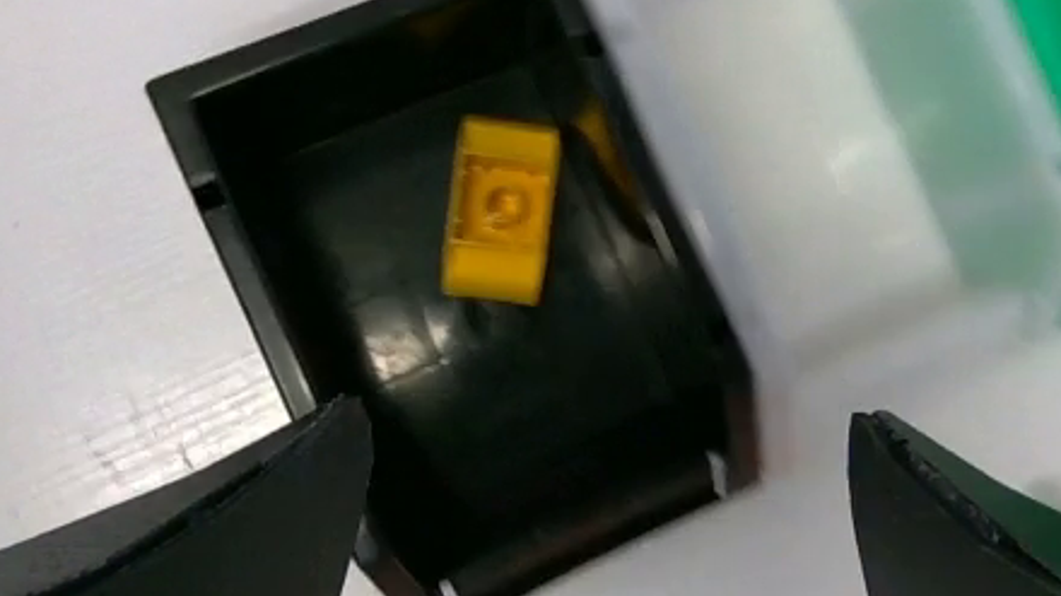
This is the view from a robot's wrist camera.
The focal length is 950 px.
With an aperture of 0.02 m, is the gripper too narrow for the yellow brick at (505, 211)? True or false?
true
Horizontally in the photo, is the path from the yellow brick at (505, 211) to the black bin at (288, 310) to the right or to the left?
left
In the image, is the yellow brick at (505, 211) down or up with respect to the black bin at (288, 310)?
up
